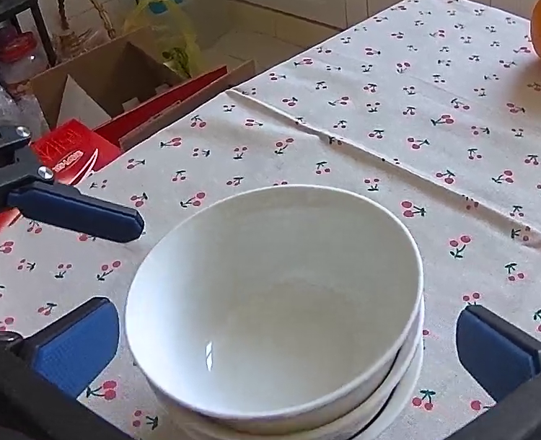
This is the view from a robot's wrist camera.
Of the two, the spot at x=265, y=3 and the red box located at x=70, y=150, the one nearest the camera is the red box located at x=70, y=150.
The straight-line distance between the cherry-print cloth located at x=451, y=134 and the red box located at x=70, y=150 is 506mm.
Along the camera's viewing axis, the cherry-print cloth located at x=451, y=134 is 386mm out.
